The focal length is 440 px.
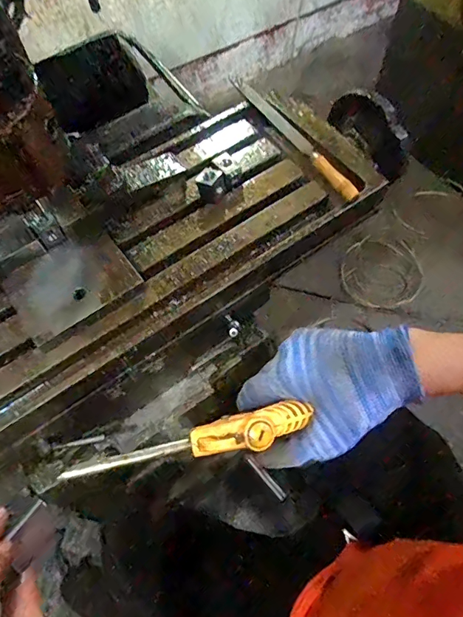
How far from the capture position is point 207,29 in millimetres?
1695

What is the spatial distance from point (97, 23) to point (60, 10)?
4.94 inches

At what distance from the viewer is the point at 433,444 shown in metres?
0.585

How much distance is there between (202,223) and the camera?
543 millimetres

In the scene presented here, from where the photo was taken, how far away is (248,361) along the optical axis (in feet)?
2.215

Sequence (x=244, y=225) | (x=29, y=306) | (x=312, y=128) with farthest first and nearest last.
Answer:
1. (x=312, y=128)
2. (x=244, y=225)
3. (x=29, y=306)

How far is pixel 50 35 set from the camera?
4.445 feet

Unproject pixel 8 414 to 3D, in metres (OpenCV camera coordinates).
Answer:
(-0.229, 0.109, 0.456)

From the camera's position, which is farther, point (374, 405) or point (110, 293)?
point (110, 293)

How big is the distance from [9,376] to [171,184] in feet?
0.924

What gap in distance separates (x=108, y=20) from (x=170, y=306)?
4.645ft

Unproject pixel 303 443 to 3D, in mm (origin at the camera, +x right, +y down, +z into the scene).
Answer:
(47, 89, 292)

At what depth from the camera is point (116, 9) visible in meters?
1.474

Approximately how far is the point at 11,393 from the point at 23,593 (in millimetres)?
255

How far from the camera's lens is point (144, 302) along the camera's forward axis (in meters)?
0.494

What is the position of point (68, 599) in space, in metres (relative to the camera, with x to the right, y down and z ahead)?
(-0.339, 0.605, 0.924)

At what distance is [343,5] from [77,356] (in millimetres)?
2032

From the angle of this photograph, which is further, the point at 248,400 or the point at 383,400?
the point at 248,400

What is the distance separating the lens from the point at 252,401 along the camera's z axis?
326mm

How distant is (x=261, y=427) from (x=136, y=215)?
0.340 m

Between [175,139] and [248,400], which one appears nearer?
[248,400]

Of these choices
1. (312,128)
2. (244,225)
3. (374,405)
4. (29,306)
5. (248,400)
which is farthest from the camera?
(312,128)

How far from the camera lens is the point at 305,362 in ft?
0.978
